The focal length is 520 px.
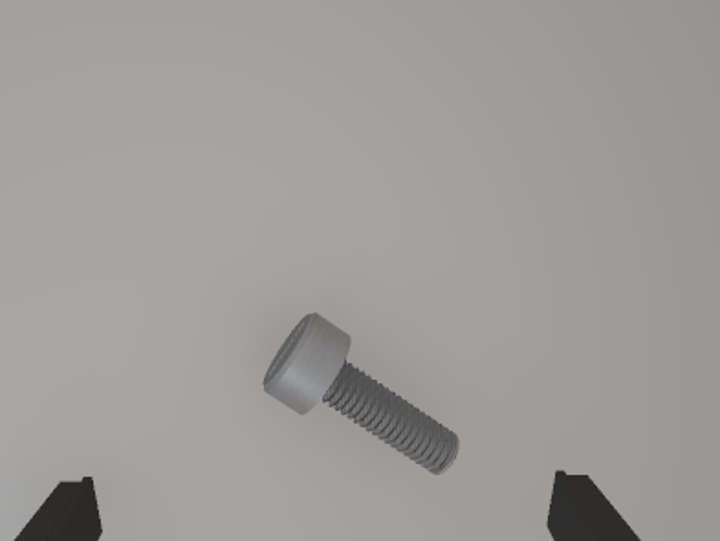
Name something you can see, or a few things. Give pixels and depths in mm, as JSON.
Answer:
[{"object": "bolt", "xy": [354, 393], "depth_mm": 129}]

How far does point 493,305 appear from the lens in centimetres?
15.5

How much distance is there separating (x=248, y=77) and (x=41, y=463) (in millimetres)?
112

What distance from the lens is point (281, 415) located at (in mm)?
140

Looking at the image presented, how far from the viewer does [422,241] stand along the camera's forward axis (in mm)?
151

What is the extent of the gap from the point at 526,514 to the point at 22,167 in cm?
16.6

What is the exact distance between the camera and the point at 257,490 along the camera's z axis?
0.14 metres

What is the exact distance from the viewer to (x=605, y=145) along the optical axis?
165 mm

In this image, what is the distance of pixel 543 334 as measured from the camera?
0.521ft

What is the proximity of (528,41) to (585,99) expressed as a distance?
0.083 feet

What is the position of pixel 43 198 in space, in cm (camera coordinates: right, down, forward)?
(-8.0, -1.8, 12.7)

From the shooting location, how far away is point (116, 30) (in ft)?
0.43

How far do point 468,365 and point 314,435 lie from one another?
4.8cm

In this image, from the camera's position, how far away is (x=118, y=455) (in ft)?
0.43

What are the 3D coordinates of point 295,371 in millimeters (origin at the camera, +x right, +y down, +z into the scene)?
(-15, 23, 119)
